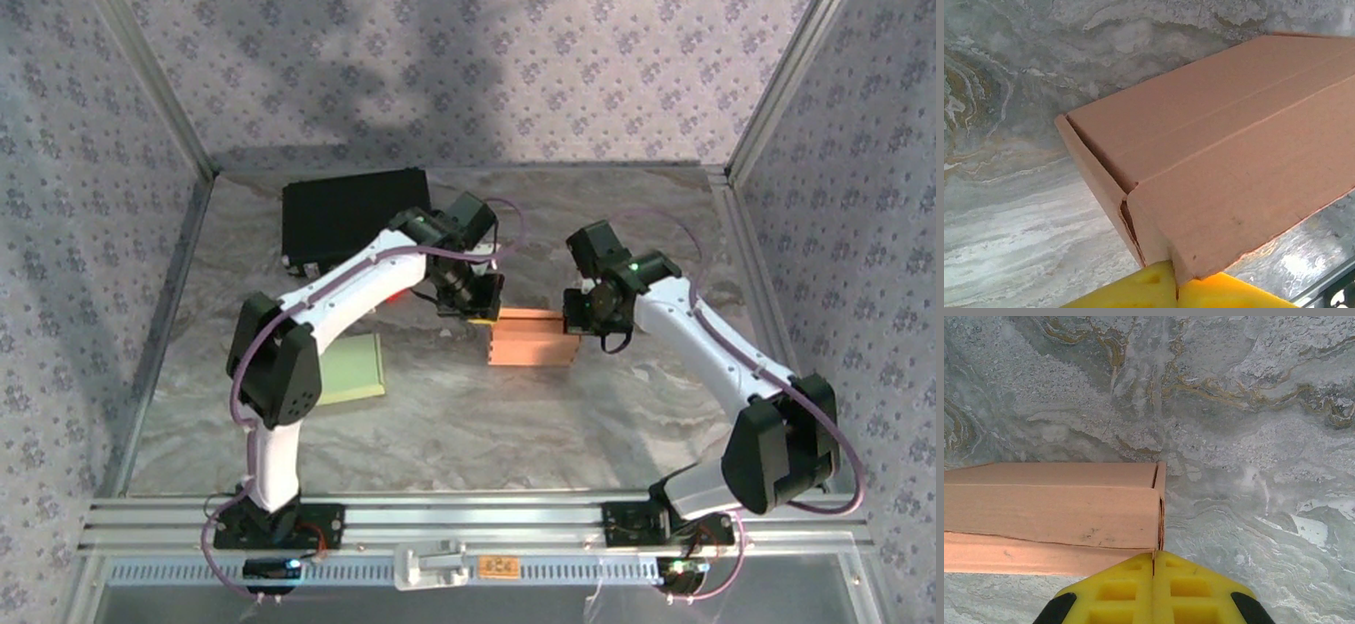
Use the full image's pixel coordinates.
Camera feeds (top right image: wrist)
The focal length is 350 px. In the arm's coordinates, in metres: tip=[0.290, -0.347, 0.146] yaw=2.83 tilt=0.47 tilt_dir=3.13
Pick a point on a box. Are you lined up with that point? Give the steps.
Box: at (1263, 140)
Where the gripper would land: (1150, 248)
Error right in the picture: about 0.040 m
Error up in the picture: about 0.030 m
Picture right, in the arm's axes = (cos(yaw), sin(yaw)) = (cos(2.83), sin(2.83)) = (-0.952, 0.307)
Picture up, in the arm's axes = (-sin(yaw), cos(yaw)) = (-0.307, -0.952)
Move = error right * picture right + error up * picture up = 0.040 * (-0.952, 0.307) + 0.030 * (-0.307, -0.952) = (-0.047, -0.016) m
Target = tip + move = (0.290, -0.347) + (-0.047, -0.016) = (0.243, -0.363) m
Distance to move = sqrt((-0.047)^2 + (-0.016)^2) = 0.050 m
Lined up (within 0.02 m)? 0.050 >= 0.02, so no
